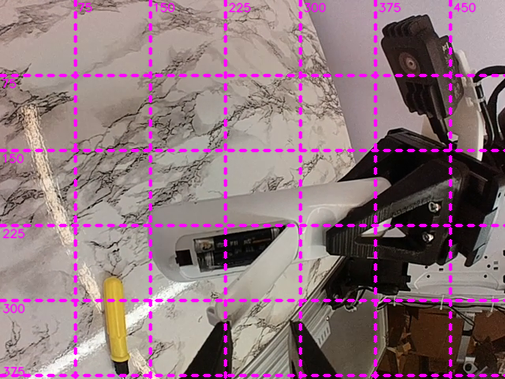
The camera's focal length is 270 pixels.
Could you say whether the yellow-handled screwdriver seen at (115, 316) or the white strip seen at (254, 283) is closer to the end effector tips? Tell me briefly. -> I'd say the white strip.
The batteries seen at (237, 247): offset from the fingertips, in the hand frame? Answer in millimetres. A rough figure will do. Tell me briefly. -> Head 11 mm left, 12 mm up and 42 mm forward.
